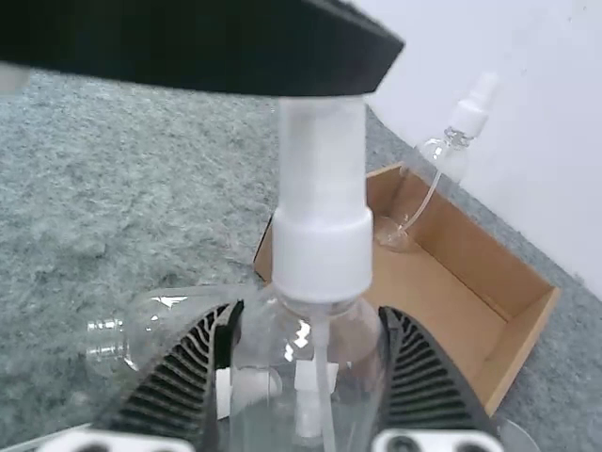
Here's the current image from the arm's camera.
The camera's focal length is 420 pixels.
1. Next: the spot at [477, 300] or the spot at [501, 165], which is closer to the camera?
The spot at [477, 300].
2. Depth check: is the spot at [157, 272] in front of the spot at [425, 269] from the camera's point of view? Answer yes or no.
Yes.
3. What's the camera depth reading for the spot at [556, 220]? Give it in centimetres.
Around 43.1 centimetres.
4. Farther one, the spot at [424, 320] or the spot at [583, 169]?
The spot at [583, 169].
